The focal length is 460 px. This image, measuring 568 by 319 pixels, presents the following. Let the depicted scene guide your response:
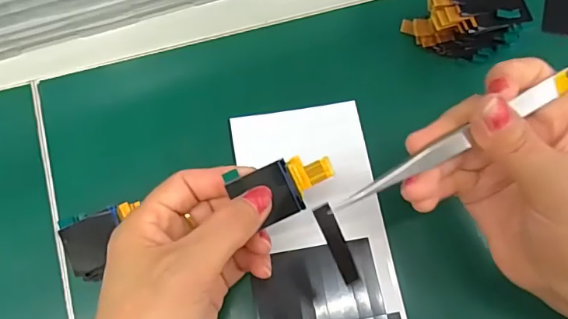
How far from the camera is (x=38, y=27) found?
29.7 centimetres

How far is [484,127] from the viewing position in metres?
0.19

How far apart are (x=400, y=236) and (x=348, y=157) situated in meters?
0.06

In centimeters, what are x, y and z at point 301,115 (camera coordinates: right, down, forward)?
(1.2, -3.0, 30.9)

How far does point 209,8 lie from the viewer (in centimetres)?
33.4

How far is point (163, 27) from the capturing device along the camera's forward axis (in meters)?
0.33

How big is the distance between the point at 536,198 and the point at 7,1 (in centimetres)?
30.1

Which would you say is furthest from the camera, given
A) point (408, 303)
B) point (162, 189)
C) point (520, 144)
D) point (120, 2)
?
point (120, 2)

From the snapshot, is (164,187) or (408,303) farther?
(408,303)

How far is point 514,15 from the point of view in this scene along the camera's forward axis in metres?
0.28

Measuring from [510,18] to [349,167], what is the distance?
0.13m

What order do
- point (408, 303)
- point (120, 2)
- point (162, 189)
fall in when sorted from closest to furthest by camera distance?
point (162, 189)
point (408, 303)
point (120, 2)

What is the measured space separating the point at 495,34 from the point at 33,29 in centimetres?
29.6

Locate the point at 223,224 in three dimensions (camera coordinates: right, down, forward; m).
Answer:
(-0.026, 0.028, 0.200)

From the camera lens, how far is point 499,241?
0.23 meters

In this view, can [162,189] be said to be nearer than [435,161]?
No

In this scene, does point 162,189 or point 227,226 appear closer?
point 227,226

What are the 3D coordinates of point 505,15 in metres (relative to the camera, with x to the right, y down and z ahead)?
(0.134, -0.087, 0.278)

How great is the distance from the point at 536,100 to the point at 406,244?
11.2cm

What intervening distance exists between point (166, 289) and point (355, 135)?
0.538ft

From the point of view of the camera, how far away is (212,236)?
19.6 cm

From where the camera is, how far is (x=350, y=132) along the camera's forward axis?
30.1 cm

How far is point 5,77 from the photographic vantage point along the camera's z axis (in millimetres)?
301
